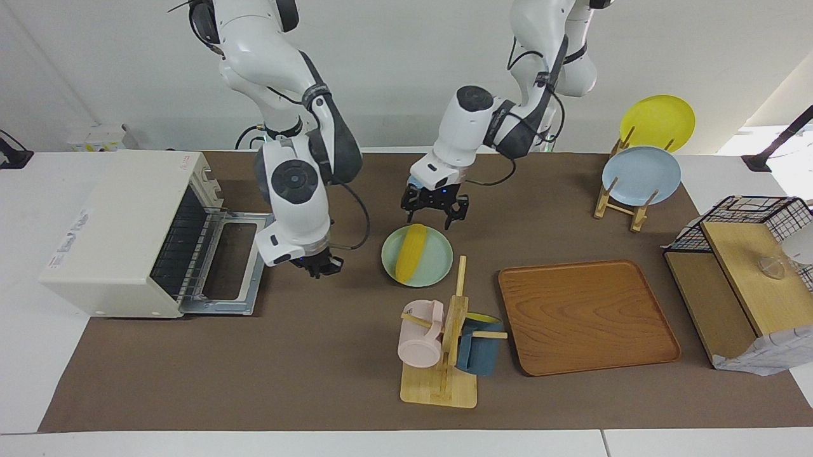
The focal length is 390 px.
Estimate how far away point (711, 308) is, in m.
0.94
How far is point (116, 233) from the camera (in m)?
0.80
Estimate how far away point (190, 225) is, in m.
1.04
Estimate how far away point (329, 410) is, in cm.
80.4
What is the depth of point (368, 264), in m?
1.00
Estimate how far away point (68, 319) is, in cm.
90.3
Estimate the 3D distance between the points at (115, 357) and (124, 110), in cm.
139.4
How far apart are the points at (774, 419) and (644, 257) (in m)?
0.41
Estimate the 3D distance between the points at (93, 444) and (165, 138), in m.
1.57
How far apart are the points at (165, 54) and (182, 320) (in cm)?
124.1
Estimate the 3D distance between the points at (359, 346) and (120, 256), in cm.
51.5
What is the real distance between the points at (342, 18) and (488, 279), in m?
1.16
